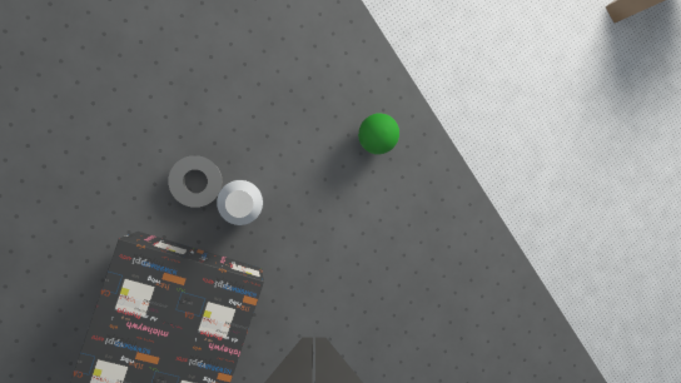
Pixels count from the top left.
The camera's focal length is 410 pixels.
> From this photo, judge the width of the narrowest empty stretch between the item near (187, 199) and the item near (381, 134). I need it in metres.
Approx. 0.195 metres
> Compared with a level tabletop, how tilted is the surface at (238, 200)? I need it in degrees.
Approx. 0 deg
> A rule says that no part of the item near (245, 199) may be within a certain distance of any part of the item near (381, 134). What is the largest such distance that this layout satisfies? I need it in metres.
Approx. 0.156 metres
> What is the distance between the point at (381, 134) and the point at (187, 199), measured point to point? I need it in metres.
Approx. 0.271 metres
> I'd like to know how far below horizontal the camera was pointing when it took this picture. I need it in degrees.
Approx. 77 deg
